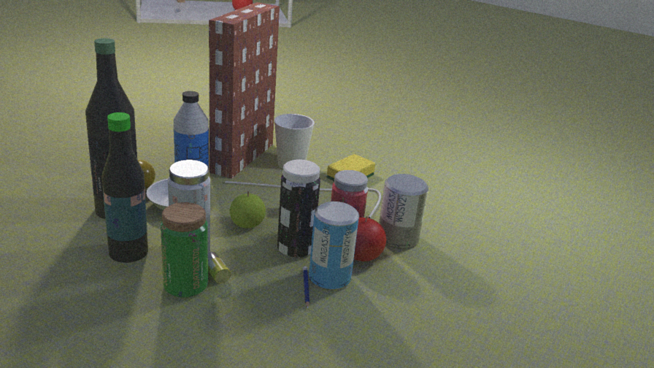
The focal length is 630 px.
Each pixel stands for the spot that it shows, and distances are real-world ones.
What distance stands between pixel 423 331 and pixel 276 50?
0.68m

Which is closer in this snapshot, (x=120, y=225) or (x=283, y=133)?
(x=120, y=225)

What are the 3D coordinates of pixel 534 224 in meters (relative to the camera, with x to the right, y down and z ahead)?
(0.392, 0.076, 1.191)

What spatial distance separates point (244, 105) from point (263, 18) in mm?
169

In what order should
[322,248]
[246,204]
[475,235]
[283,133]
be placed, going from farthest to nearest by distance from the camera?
[283,133] → [475,235] → [246,204] → [322,248]

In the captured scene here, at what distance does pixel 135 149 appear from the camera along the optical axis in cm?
105.6

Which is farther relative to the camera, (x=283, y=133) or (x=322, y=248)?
(x=283, y=133)

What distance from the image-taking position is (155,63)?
1.84m

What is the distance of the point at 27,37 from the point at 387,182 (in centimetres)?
144.5

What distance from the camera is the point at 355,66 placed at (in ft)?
6.50

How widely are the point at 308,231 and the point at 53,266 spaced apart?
0.39 metres

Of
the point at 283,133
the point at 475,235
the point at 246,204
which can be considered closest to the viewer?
the point at 246,204

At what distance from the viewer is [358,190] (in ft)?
3.40

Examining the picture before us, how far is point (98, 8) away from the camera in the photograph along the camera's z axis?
92.67 inches

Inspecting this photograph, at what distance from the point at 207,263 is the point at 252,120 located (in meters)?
0.43

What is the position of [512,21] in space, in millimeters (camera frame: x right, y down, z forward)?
(814, -712, 2765)

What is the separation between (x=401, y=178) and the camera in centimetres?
106.9

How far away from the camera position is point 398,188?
1.04m

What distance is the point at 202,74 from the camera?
1794 mm

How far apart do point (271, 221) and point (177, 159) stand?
0.772 feet

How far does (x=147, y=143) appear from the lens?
53.55 inches

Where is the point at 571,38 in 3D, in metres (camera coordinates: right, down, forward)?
(1.000, -0.595, 2.577)

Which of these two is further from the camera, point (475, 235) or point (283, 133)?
point (283, 133)
